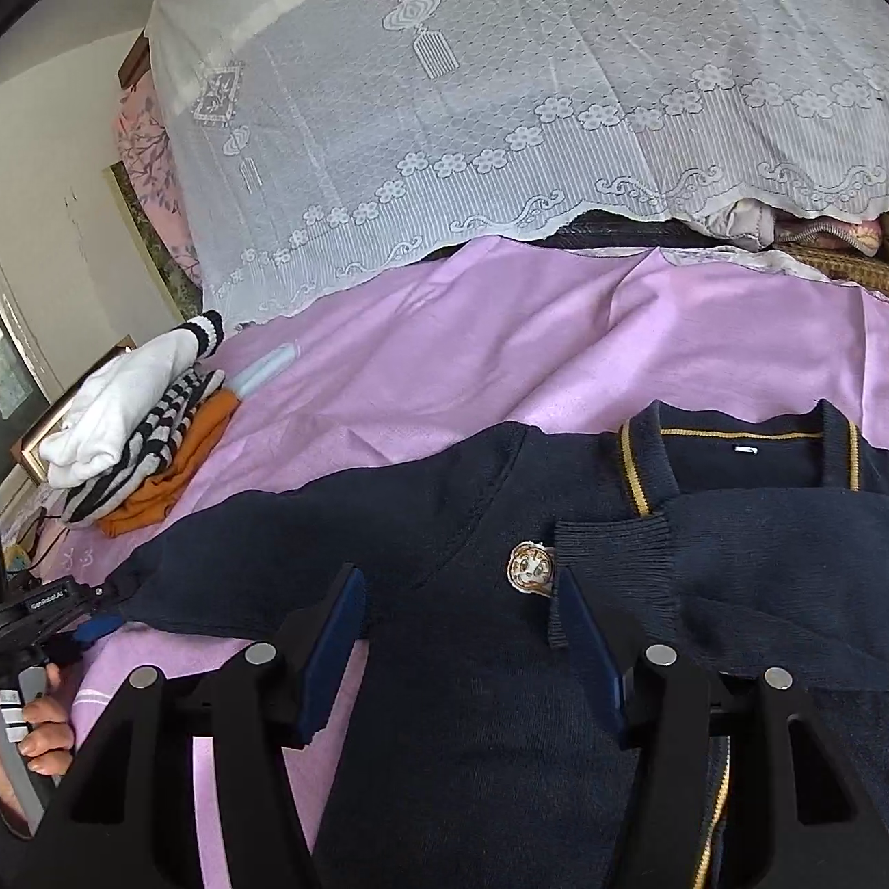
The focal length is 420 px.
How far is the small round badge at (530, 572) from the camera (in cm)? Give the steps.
Actual size: about 2.6 cm
Edge pixels: (526, 594), (536, 542)
Size in the image = sqrt((536 - 526)^2 + (594 - 542)^2) = 53 px
Depth = focal length * actual size / size in the image = 420 * 2.6 / 53 = 20.6 cm
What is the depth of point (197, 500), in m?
0.335
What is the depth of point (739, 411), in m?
0.240
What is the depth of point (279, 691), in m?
0.068
